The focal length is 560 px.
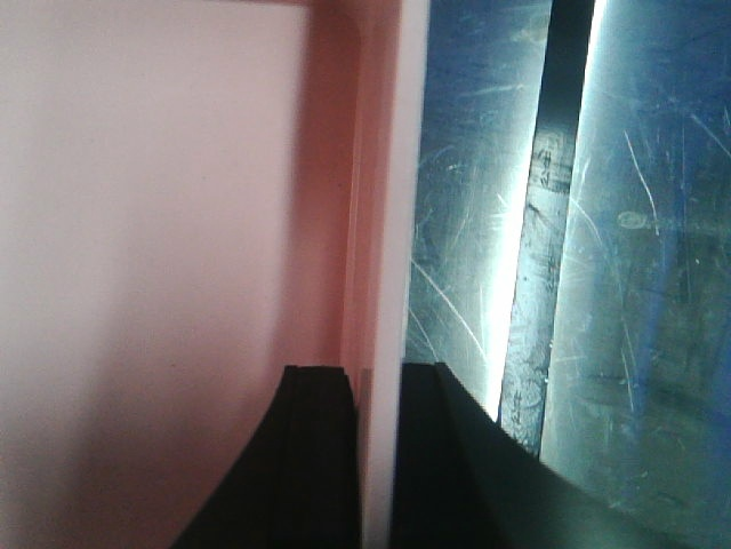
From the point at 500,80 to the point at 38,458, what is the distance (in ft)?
0.64

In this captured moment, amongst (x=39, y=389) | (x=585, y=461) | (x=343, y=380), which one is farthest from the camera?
(x=585, y=461)

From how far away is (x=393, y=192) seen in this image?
110mm

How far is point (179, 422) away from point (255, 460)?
0.10 meters

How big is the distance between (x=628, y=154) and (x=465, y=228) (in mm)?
66

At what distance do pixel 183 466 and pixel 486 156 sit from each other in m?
0.15

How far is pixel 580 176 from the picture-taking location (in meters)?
0.21

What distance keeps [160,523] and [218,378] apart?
0.04 meters

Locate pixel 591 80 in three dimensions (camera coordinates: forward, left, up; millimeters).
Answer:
(213, -85, 65)

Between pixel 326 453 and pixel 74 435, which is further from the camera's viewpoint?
pixel 74 435

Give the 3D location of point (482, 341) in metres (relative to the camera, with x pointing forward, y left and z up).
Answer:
(0.205, -0.043, -0.032)

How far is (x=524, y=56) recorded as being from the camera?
0.21 metres

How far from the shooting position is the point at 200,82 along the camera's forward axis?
0.17 metres

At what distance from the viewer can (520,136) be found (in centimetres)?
21.0

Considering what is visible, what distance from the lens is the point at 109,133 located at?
0.542ft

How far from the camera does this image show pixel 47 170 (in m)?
0.16

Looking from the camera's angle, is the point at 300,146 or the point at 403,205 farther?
the point at 300,146

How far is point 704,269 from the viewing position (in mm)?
206

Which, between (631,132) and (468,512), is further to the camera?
(631,132)

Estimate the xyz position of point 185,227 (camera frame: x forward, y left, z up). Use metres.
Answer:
(0.165, 0.052, 0.008)

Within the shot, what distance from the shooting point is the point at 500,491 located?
69mm

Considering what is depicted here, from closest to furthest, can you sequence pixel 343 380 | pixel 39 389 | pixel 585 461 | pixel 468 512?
pixel 468 512 < pixel 343 380 < pixel 39 389 < pixel 585 461

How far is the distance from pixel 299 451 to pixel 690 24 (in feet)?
0.73
